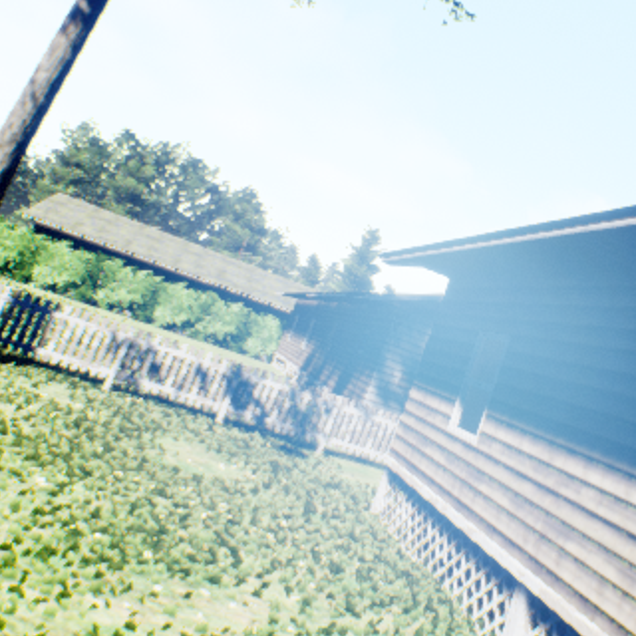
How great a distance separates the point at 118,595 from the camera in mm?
5985

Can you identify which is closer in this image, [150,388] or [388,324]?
[150,388]

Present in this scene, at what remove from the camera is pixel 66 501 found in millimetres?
7756

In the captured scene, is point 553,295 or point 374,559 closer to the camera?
point 553,295

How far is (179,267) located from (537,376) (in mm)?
36849

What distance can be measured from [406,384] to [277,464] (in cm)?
832

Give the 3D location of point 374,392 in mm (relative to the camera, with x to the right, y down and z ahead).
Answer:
(1915, 2293, 20194)

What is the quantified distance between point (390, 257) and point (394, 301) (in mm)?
8724

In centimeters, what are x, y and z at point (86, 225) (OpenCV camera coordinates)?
(-1382, -594, 4290)

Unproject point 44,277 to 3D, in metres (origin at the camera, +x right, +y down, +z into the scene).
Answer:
(-14.54, -2.46, 38.88)

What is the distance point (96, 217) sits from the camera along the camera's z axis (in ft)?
148

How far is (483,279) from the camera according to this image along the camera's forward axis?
33.7 ft

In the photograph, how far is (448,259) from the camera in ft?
32.8

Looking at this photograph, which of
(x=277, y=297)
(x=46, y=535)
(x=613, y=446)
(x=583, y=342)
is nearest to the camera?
(x=613, y=446)

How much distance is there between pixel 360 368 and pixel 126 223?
29.7 metres

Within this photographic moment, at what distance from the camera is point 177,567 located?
689cm

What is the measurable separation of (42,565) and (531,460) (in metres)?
4.87

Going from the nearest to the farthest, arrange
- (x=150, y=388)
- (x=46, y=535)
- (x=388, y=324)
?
(x=46, y=535) → (x=150, y=388) → (x=388, y=324)

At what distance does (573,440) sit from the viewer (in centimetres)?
661

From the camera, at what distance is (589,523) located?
5965 millimetres

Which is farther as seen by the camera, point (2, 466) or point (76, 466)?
point (76, 466)

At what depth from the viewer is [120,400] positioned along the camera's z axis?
14.4 meters

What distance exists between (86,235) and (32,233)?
8.93 feet
